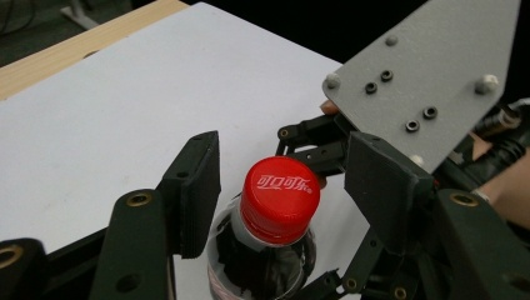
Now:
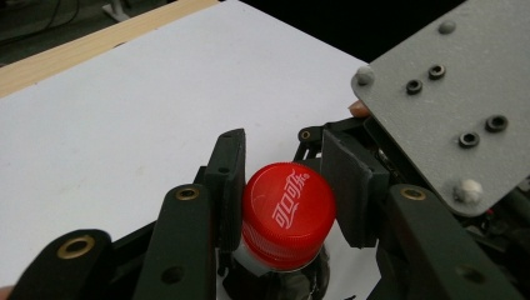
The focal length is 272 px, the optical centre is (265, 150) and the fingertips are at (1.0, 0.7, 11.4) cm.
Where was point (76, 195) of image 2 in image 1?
[63, 209]
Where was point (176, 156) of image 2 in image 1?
[160, 163]
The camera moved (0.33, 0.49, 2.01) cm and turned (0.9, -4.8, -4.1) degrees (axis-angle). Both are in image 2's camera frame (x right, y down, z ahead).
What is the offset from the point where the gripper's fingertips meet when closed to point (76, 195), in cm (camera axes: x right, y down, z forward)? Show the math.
Same point in image 1: (63, 209)
Lens distortion: small
Corrected for the turn = (63, 209) rotated by (-0.9, 4.8, 4.1) degrees = (92, 197)
Disparity in x = 92 - 76 = 16 px
Pixels from centre = 92 - 265 = -173 px
Depth = (focal length × move right - pixels from centre × move ahead) / disparity = (272 × 0.33 - (-173) × 2.01) / 16 = (89.76 - (-347.73)) / 16 = 437.49 / 16 = 27.3 cm
Right of the camera ≈ -19.1 cm
Down from the camera ≈ 4.6 cm
From the fingertips = (right, down, depth) - fingertips = (-19.1, 4.6, 27.3) - (1.0, 0.7, 11.4) = (-20.1, 3.9, 15.9) cm
Between the fingers? no
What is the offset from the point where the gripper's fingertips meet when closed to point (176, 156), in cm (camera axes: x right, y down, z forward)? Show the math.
Same point in image 1: (160, 163)
Lens distortion: small
Corrected for the turn = (160, 163) rotated by (-0.9, 4.8, 4.1) degrees = (185, 160)
Disparity in x = 185 - 176 = 9 px, too small to triangulate
Estimated depth ≈ 31.8 cm
Right of the camera = (x - centre x) × depth / focal length = (176 - 265) × 31.8 / 272 = -10.4 cm
Down from the camera = (y - centre y) × depth / focal length = (156 - 150) × 31.8 / 272 = 0.7 cm
From the fingertips = (right, down, depth) - fingertips = (-10.4, 0.7, 31.8) - (1.0, 0.7, 11.4) = (-11.4, 0.0, 20.4) cm
Between the fingers? no
